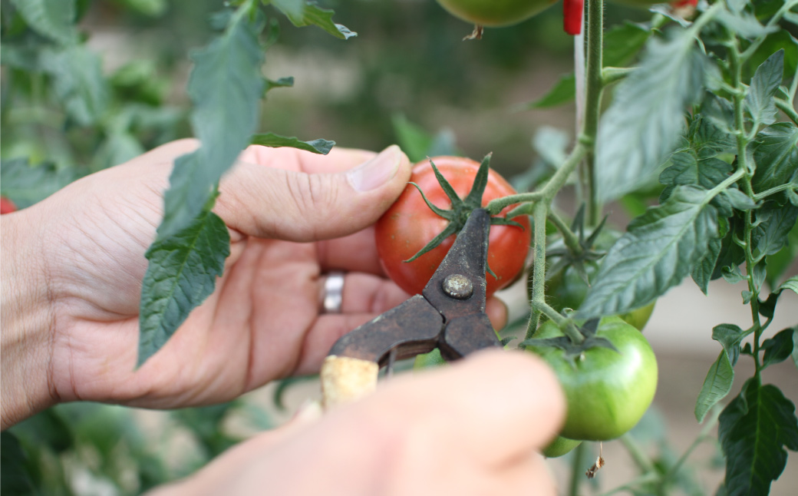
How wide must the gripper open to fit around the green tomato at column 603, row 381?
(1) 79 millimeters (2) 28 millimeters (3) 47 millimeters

(3)

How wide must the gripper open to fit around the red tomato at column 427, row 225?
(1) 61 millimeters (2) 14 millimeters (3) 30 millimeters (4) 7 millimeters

(1)

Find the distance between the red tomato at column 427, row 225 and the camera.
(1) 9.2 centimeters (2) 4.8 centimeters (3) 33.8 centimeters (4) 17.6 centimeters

(3)

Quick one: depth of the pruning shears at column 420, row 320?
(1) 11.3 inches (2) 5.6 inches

(1)

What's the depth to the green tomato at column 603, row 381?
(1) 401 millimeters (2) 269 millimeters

(2)

